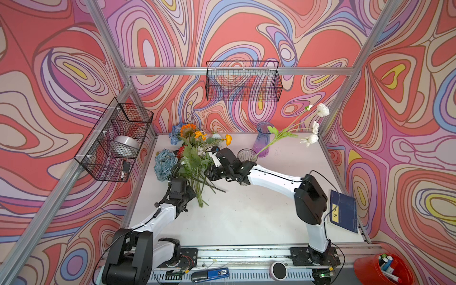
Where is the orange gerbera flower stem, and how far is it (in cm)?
(186, 130), 99.4 cm
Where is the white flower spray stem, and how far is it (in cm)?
(323, 111), 70.2 cm
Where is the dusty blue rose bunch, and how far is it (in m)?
(165, 161), 0.911 m
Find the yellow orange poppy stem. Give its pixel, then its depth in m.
(228, 138), 1.051 m
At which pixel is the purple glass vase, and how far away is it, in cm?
(262, 136), 97.4 cm
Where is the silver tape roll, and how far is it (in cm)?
(123, 145), 70.8 cm
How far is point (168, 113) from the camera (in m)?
1.152
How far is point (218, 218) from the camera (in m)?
0.876
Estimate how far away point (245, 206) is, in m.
0.904
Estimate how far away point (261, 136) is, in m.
0.978
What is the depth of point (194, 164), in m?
0.961
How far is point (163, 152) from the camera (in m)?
0.917
